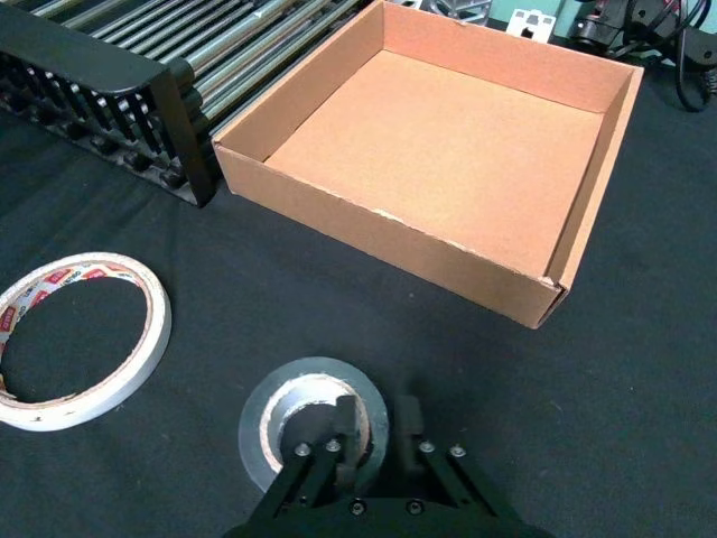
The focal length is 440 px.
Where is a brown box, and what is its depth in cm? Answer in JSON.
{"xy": [387, 241], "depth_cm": 23.2}
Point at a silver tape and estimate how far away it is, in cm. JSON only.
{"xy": [261, 417], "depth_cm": 19.0}
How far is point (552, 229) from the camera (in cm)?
26.0
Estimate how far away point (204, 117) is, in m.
0.247
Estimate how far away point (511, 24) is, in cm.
35.7
